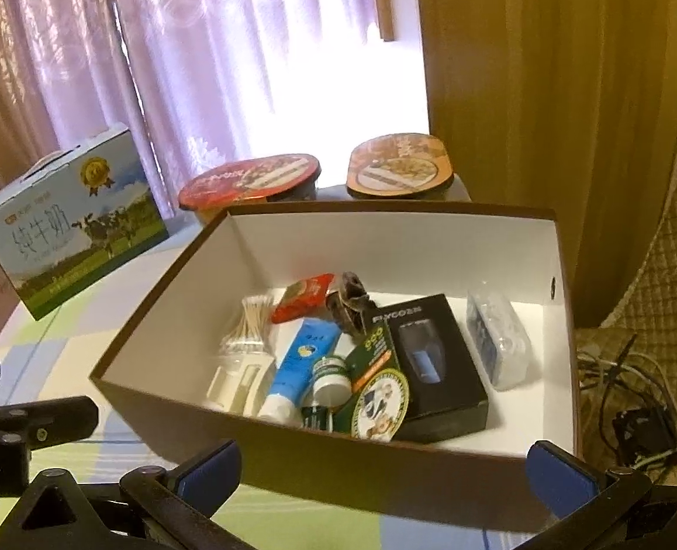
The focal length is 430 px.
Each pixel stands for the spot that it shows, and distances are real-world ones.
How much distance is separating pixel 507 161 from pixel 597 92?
208 millimetres

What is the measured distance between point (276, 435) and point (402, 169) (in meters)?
0.376

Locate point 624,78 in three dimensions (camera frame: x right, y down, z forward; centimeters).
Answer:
(46.7, -35.9, 57.8)

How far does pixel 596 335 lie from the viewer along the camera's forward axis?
29.62 inches

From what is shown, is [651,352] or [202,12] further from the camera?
[202,12]

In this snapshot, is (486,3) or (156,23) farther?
(156,23)

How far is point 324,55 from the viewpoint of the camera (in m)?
1.296

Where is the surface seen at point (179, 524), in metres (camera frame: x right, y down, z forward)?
(-0.029, 0.042, 0.065)

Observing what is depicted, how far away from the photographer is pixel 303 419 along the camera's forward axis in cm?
35.9

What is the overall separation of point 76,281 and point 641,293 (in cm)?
101.9

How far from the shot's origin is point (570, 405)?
215mm

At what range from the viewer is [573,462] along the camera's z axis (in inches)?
3.64

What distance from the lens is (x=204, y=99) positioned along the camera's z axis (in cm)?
139.6

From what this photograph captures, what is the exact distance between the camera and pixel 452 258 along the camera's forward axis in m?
0.416

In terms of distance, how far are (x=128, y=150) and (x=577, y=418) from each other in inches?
25.39

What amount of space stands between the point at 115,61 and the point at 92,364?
1.228 metres

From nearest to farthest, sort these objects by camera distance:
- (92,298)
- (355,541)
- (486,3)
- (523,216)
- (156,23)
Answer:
(355,541)
(523,216)
(486,3)
(92,298)
(156,23)

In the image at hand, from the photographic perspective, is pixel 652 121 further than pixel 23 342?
Yes

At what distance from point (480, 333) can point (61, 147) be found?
168.7 centimetres

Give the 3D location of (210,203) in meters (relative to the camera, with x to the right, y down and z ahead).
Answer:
(-0.167, -0.097, 0.553)

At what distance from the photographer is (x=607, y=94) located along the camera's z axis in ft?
1.970

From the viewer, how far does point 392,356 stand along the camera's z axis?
327 millimetres

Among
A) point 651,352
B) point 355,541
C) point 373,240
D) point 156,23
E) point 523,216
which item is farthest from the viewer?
point 156,23
